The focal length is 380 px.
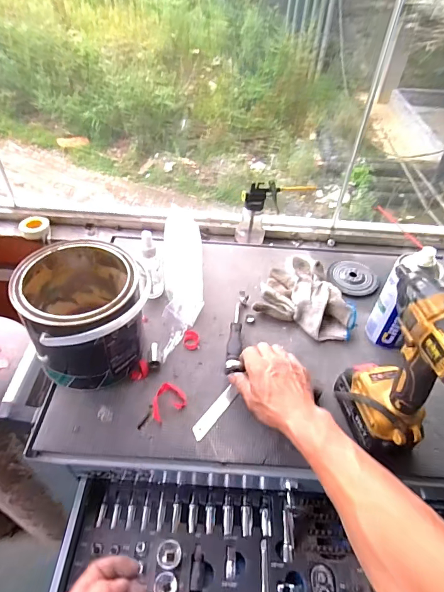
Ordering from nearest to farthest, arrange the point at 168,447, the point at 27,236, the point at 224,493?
the point at 168,447 < the point at 224,493 < the point at 27,236

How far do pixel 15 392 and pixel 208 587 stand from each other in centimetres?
38.8

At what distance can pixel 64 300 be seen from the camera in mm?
612

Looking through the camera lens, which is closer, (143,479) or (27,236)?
(143,479)

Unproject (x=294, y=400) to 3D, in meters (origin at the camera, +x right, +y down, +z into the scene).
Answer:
(0.088, 0.127, 0.463)

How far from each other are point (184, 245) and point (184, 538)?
0.506 metres

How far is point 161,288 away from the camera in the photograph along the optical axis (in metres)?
0.691

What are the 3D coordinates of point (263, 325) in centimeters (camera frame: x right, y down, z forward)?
(7.1, 5.2, 65.9)

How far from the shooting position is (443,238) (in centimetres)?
87.4

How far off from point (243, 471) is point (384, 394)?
20.7cm

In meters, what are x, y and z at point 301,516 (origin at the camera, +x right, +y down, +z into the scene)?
(0.110, 0.305, 0.527)

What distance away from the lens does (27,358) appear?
2.018 ft

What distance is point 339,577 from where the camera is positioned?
49.6cm

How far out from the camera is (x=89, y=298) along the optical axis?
637 mm

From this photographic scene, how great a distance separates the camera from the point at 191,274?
0.719 meters

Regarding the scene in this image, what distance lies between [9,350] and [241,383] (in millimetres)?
472

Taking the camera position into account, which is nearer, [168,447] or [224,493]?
[168,447]

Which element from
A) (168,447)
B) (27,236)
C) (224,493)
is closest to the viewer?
(168,447)

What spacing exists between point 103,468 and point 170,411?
0.112 metres

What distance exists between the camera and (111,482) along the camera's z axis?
56.4 cm

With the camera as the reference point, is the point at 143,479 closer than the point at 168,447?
No

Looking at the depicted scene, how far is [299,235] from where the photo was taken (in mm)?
890

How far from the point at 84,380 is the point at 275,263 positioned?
0.420 meters
